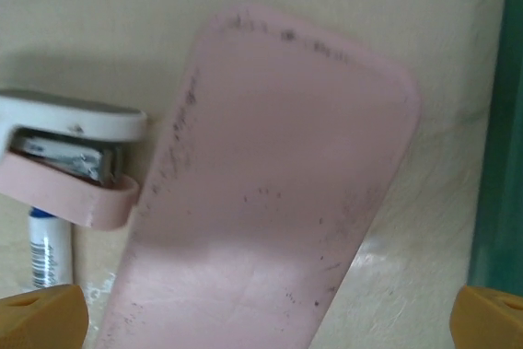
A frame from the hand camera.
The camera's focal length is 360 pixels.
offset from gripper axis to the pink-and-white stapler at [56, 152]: left 7.2 cm and up 2.4 cm
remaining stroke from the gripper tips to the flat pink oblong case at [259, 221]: 2.2 cm
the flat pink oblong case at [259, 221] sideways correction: left 0.3 cm
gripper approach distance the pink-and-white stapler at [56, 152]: 4.3 cm
